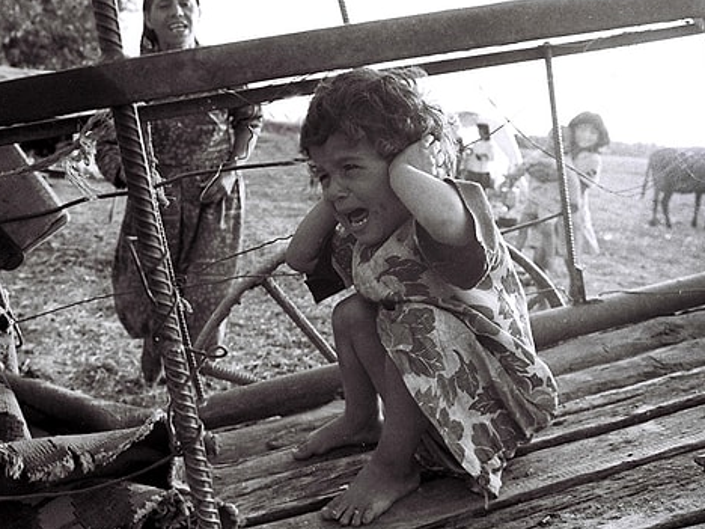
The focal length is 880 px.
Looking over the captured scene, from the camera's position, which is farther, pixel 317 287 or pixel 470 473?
pixel 317 287

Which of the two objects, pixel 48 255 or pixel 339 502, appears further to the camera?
pixel 48 255

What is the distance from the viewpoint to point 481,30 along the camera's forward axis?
121 cm

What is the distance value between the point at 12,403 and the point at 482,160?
5.24 metres

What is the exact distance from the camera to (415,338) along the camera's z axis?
1.83m

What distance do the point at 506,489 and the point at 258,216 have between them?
288 inches

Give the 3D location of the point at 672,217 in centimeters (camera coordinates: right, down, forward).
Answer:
(327, -48, 926)

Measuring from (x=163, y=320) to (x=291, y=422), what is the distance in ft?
4.80

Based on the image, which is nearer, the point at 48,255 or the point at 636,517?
the point at 636,517

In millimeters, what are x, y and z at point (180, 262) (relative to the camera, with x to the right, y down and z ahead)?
(-726, -6, 3669)

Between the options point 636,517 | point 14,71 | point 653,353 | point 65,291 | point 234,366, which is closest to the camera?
point 636,517

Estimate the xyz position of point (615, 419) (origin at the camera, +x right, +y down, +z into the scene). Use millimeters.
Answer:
(625, 370, 2152)

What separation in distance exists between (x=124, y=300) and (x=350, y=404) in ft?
6.72

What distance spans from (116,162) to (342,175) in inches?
73.8

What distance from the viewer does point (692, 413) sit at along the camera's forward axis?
2158 mm

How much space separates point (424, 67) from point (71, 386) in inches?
144

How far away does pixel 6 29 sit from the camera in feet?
35.2

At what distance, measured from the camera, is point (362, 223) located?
1874 mm

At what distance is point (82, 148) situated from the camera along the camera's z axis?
1506 millimetres

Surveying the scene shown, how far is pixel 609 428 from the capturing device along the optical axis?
6.95 ft

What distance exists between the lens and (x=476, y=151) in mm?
6722

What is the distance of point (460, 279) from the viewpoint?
180 cm

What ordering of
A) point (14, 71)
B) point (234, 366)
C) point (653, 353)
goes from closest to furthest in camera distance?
1. point (653, 353)
2. point (234, 366)
3. point (14, 71)
